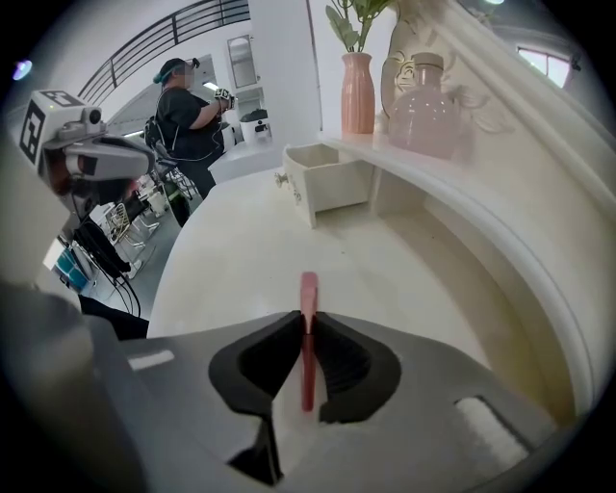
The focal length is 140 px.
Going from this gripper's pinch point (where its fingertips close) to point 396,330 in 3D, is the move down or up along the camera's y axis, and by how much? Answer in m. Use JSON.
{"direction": "down", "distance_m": 0.023}

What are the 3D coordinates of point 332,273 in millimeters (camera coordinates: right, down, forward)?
(23, 31, 136)

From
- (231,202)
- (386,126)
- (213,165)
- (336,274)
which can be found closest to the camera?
(336,274)

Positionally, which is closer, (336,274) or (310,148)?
(336,274)

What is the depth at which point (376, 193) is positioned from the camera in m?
0.169

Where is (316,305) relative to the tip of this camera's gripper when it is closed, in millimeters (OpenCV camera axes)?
(14, 2, 13)

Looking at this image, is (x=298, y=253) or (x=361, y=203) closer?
(x=298, y=253)

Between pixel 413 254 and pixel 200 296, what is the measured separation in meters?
0.233

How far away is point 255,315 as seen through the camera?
113 millimetres

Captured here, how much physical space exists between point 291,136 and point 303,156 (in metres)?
0.520

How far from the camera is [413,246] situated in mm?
146

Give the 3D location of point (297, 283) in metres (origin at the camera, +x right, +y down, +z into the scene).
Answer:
(-0.010, 0.039, 0.133)

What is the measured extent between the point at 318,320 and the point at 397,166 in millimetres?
129

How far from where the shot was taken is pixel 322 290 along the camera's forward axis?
12.5cm

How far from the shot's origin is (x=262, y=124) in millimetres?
1500

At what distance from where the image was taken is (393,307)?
10.5 centimetres

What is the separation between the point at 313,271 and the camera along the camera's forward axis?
0.141 meters

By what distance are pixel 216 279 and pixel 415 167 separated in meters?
0.212

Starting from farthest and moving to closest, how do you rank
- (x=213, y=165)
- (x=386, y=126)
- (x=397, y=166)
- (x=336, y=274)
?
(x=213, y=165)
(x=386, y=126)
(x=336, y=274)
(x=397, y=166)

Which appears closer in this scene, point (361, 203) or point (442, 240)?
point (442, 240)

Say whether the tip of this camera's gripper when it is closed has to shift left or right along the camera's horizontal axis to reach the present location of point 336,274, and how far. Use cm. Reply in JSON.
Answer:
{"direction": "right", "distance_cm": 3.4}

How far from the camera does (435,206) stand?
17.3cm

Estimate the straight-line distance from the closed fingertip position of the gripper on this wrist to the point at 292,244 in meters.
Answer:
0.082

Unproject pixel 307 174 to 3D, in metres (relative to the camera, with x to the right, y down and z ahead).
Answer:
(-0.001, -0.068, 0.141)

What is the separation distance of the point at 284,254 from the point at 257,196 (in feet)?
0.554

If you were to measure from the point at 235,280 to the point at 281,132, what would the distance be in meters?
0.732

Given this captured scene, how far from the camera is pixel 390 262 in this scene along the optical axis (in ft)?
0.448
